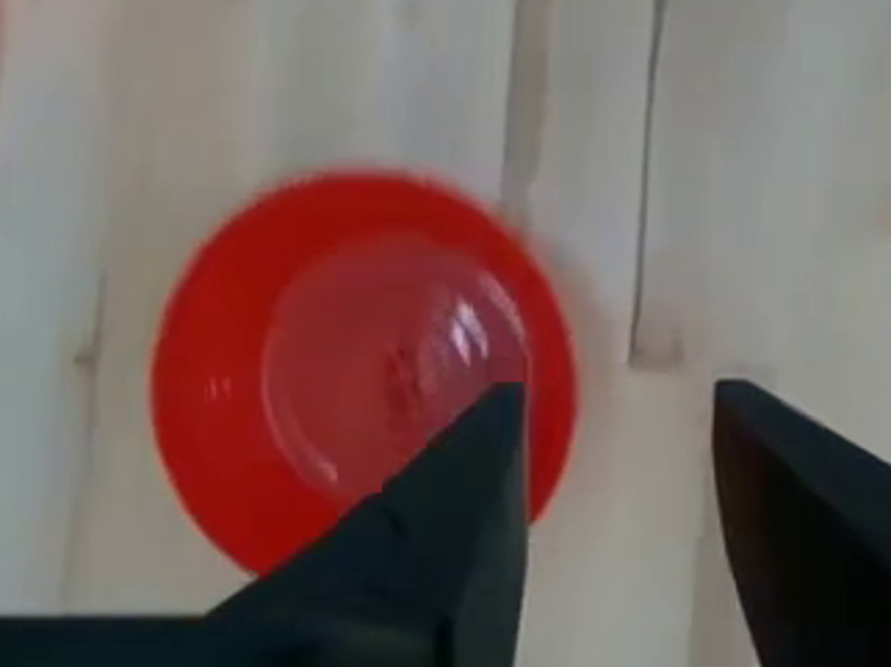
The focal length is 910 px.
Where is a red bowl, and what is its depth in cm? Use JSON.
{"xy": [366, 305], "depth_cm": 28.6}
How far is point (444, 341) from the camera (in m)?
0.283
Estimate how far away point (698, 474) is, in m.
0.275
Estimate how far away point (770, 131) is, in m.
0.277
